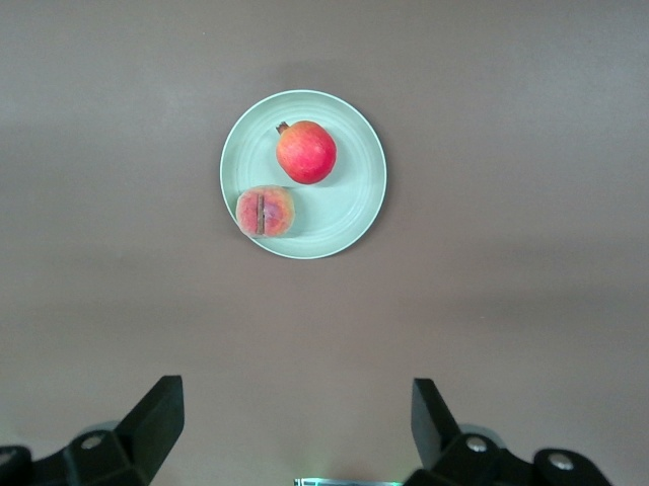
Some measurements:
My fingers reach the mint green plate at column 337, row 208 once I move three centimetres right, seven centimetres up and forty centimetres forward.
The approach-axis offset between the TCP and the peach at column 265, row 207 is thirty-five centimetres.
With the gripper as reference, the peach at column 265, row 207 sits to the left.
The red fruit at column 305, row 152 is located thirty-six centimetres from the end effector's fingertips.
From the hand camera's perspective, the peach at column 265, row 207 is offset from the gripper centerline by seven centimetres up.
